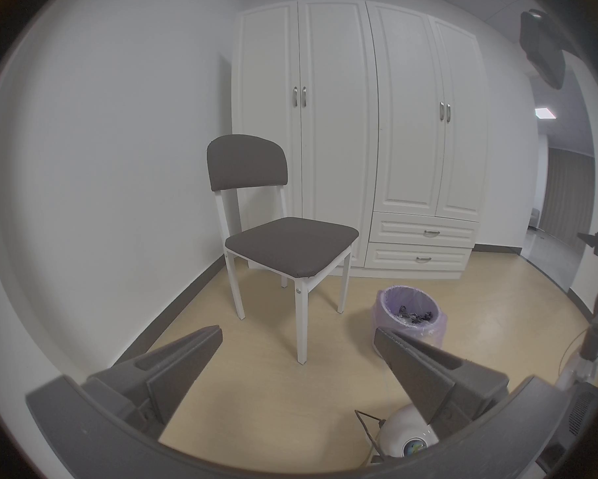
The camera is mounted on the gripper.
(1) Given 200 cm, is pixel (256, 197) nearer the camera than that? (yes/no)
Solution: yes
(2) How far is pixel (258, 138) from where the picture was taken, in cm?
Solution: About 63.3 cm from the camera.
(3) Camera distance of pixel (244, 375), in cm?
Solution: The camera is 50.0 cm from pixel (244, 375).
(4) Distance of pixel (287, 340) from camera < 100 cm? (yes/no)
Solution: yes
